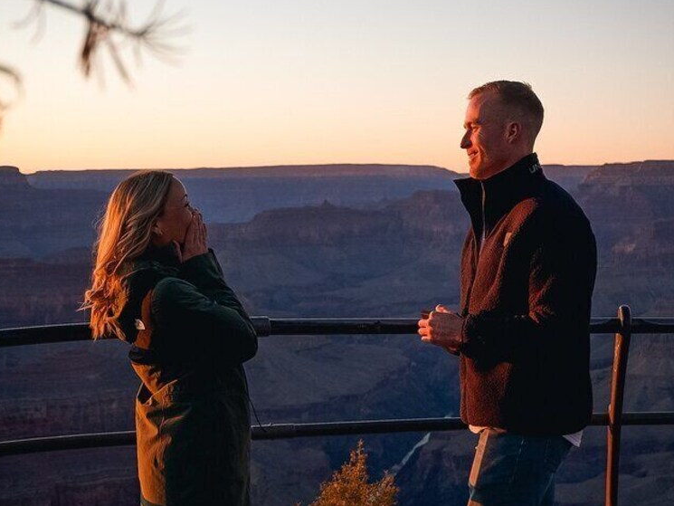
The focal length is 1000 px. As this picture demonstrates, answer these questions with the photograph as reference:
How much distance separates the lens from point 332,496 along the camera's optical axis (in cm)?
612

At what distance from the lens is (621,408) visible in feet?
11.2

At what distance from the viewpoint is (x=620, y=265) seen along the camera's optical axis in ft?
259

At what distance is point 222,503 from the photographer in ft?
8.05

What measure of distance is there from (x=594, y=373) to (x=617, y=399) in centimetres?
5252

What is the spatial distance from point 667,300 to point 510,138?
70129mm

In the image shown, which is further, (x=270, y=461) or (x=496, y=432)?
(x=270, y=461)

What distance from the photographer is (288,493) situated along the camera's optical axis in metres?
43.0

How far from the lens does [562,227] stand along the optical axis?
243 centimetres

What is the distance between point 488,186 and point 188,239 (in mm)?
787

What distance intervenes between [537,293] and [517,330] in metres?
0.10

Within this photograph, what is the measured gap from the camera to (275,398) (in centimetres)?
5721

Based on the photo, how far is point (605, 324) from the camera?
3318mm

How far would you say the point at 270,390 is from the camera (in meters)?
58.1

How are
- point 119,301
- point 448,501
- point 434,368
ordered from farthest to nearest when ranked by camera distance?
point 434,368 → point 448,501 → point 119,301

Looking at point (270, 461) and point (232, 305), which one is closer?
point (232, 305)

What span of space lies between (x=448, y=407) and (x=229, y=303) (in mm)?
63371

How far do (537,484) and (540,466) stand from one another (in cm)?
5

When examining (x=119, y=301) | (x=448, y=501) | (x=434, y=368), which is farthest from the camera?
(x=434, y=368)

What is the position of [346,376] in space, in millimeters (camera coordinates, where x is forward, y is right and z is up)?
(63848, 638, -7874)

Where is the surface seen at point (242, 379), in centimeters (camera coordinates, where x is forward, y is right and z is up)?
(253, -24, -32)

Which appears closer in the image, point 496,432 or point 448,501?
point 496,432

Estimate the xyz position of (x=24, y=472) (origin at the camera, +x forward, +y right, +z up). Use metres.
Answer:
(36.73, -11.45, -8.03)
